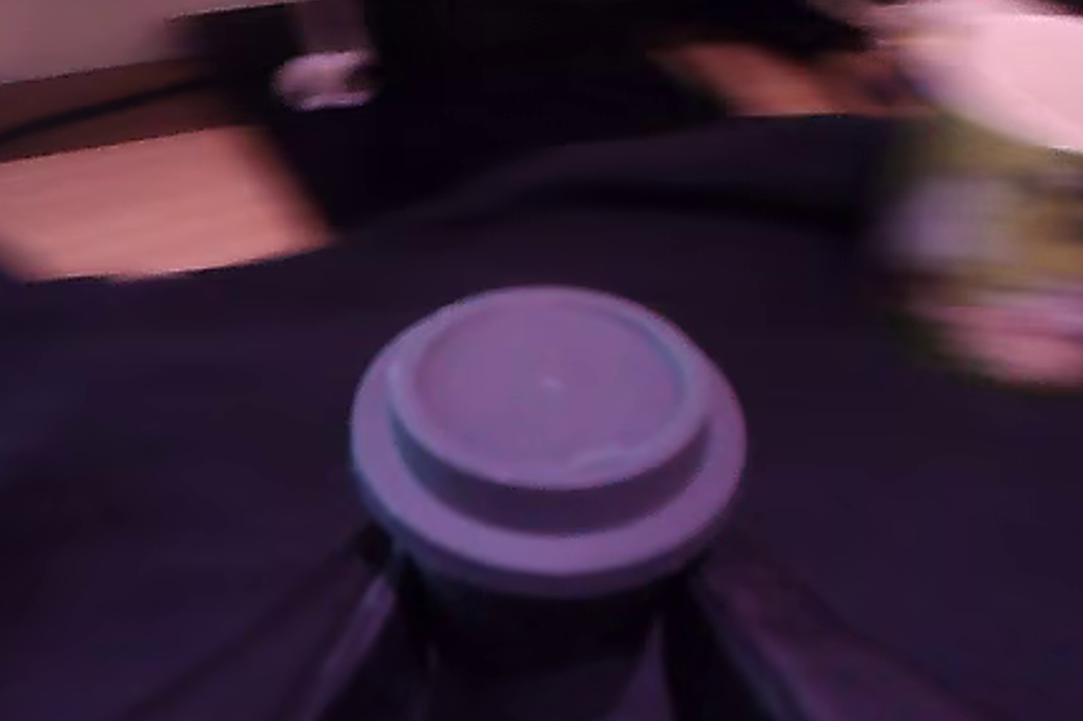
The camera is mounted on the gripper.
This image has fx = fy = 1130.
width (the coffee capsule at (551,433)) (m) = 0.032
